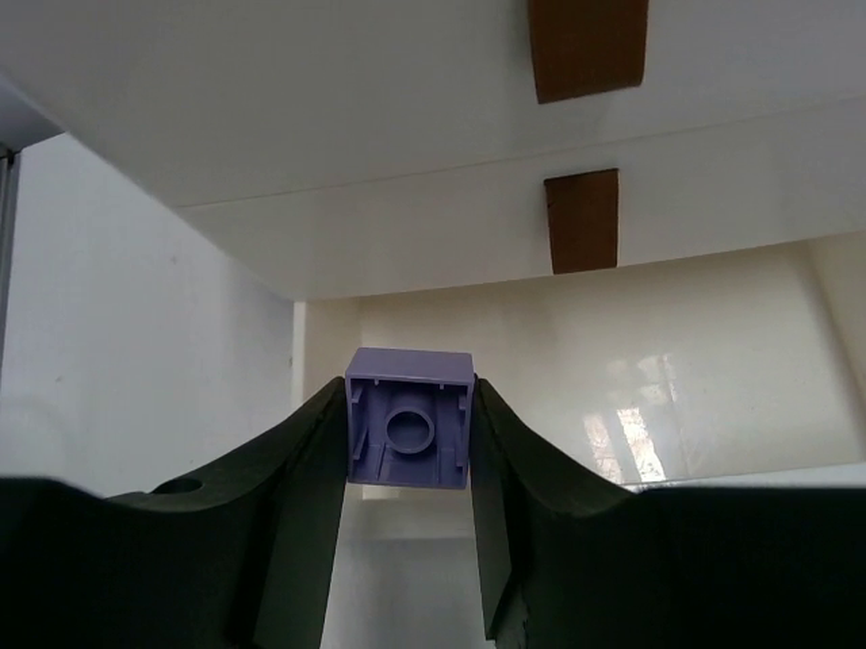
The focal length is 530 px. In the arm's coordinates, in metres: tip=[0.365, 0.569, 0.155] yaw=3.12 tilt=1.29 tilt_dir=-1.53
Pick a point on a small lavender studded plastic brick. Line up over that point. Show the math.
Small lavender studded plastic brick: at (407, 395)
Spot straight below the gripper: (411, 391)
Offset right in the picture ~ 0.003 m
Offset up in the picture ~ -0.005 m
Picture right, in the arm's axes = (cos(yaw), sin(yaw)) = (cos(3.12), sin(3.12)) = (-1.000, 0.022)
Picture up, in the arm's axes = (-sin(yaw), cos(yaw)) = (-0.022, -1.000)
Move = offset right * picture right + offset up * picture up = 0.003 * (-1.000, 0.022) + (-0.005) * (-0.022, -1.000) = (-0.003, 0.005) m
Goal = tip + move = (0.365, 0.569) + (-0.003, 0.005) = (0.362, 0.574) m
Distance to move = sqrt((-0.003)**2 + 0.005**2) = 0.006 m
Lined up already (within 0.02 m)? 0.006 < 0.02, so yes
